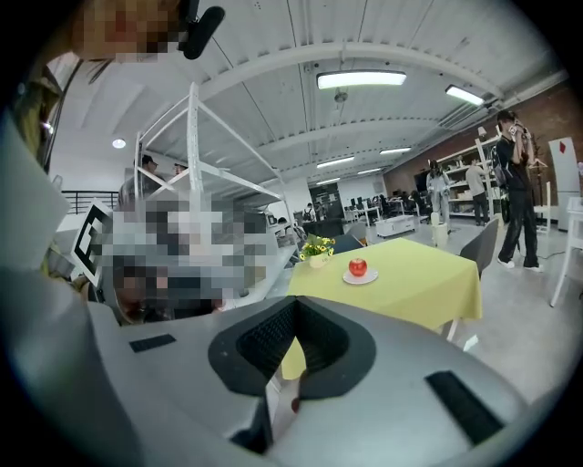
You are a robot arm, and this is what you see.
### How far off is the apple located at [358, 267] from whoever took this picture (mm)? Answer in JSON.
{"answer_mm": 541}

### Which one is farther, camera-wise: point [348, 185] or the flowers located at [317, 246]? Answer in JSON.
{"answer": "point [348, 185]"}

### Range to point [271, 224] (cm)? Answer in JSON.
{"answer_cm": 183.8}

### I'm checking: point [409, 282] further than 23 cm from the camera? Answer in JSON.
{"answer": true}

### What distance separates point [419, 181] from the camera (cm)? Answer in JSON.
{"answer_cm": 377.0}

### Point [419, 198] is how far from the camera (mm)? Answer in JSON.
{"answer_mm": 3597}

